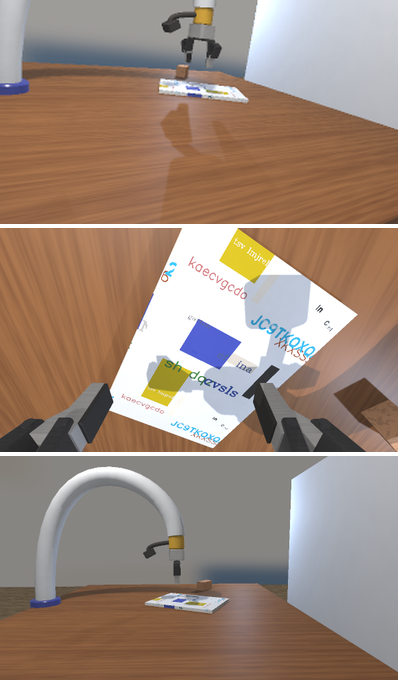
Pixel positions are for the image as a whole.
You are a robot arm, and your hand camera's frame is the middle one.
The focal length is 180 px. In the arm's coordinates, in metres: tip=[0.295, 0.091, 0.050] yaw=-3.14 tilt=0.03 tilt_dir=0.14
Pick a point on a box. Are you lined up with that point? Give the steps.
Box: at (385, 421)
Going straight down, the gripper lands at: (190, 339)
Error right in the picture ≈ 0.228 m
Error up in the picture ≈ -0.100 m
Picture right, in the arm's axes = (cos(yaw), sin(yaw)) = (cos(-3.14), sin(-3.14)) = (-1.000, -0.002)
Picture up, in the arm's axes = (-sin(yaw), cos(yaw)) = (0.002, -1.000)
Move = error right * picture right + error up * picture up = 0.228 * (-1.000, -0.002) + (-0.100) * (0.002, -1.000) = (-0.228, 0.100) m
Goal = tip + move = (0.295, 0.091) + (-0.228, 0.100) = (0.067, 0.191) m
Length of the move = sqrt((-0.228)^2 + 0.100^2) = 0.249 m
Lined up (within 0.02 m)? 0.249 >= 0.02, so no
